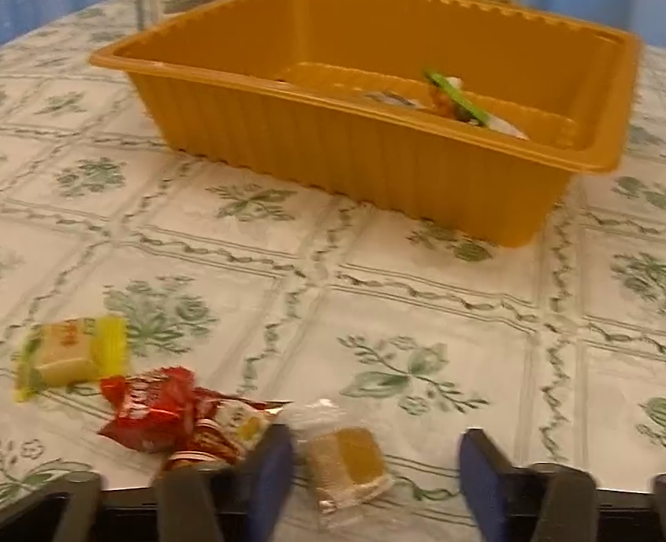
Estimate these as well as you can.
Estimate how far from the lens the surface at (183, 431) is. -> approx. 160 millimetres
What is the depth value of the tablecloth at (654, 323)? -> approx. 214 millimetres
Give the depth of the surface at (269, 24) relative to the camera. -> approx. 406 millimetres
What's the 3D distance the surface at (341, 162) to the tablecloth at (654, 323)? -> approx. 155 millimetres
